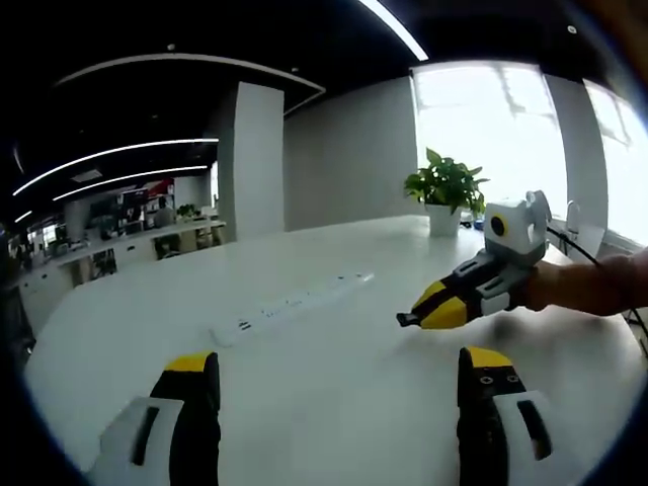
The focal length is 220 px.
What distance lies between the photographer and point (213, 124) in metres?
3.22

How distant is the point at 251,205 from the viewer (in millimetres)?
2353

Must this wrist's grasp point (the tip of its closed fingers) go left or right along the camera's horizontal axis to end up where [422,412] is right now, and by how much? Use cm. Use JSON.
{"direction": "right", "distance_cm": 7.1}

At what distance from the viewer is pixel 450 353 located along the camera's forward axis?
7.25 inches

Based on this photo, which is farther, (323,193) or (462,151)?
(323,193)

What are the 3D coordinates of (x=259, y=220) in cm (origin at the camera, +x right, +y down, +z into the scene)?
(-90.5, -42.2, 248.1)

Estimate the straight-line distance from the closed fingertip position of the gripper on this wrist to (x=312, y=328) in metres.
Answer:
0.13

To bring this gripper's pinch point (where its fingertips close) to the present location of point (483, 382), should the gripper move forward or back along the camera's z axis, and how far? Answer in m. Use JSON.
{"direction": "back", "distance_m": 0.067}

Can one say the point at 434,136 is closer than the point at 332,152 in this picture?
Yes

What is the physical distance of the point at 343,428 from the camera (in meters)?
0.12

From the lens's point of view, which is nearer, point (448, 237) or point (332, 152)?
point (448, 237)

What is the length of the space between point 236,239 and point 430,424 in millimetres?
2556

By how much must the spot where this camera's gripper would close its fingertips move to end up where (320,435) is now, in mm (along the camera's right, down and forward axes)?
(-7, 77, -13)

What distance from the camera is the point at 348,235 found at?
0.84 m

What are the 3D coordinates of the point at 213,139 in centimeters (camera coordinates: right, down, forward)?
(-266.0, -254.3, 366.7)

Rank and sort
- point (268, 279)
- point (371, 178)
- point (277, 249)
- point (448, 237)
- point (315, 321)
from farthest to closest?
point (371, 178), point (448, 237), point (277, 249), point (268, 279), point (315, 321)

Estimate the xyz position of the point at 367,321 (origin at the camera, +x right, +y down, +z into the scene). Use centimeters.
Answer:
(4.1, 8.4, 26.1)

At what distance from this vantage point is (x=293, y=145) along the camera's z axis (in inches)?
130.53

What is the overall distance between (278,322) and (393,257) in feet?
1.15

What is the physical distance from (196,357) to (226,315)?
209 mm

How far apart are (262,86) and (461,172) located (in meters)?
2.62

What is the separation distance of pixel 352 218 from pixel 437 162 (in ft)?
6.93

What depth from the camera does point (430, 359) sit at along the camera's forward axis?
0.592 ft

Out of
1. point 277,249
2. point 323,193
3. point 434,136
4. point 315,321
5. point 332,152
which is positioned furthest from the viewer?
point 323,193

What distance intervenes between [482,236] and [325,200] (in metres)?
2.57

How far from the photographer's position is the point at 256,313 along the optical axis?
282 millimetres

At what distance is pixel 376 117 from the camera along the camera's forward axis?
229.5 centimetres
